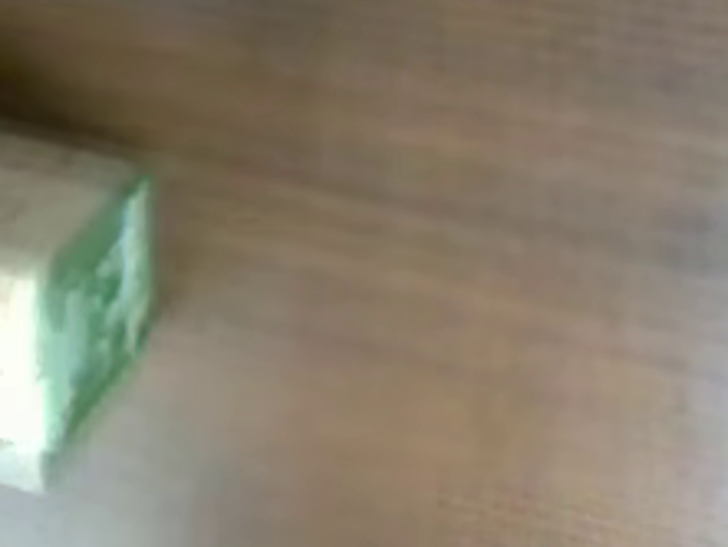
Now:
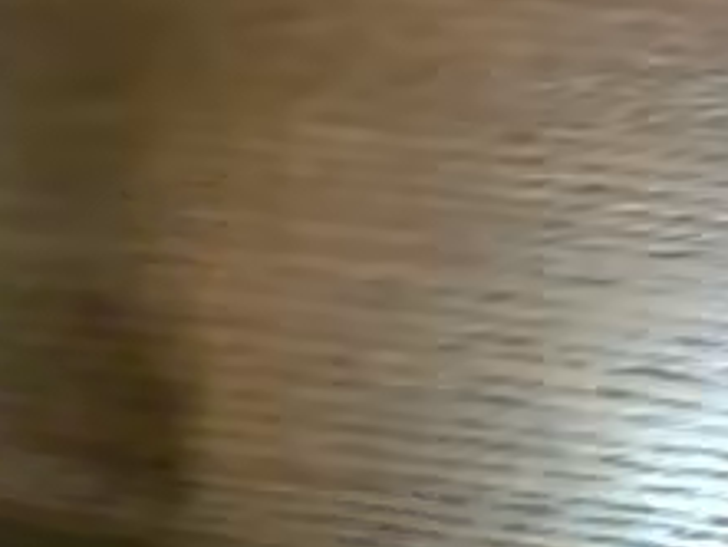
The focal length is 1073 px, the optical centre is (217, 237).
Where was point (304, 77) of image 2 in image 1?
out of view
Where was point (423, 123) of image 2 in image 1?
out of view
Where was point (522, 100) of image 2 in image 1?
out of view
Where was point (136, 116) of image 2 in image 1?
out of view
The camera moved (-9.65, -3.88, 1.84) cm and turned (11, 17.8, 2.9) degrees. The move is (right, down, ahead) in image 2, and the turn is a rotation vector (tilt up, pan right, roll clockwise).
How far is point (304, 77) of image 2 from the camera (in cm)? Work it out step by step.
Match in image 1: out of view, so can't triangulate
Depth ~ 9.3 cm
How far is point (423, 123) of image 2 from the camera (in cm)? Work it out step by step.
Match in image 1: out of view, so can't triangulate
Depth ~ 9.4 cm
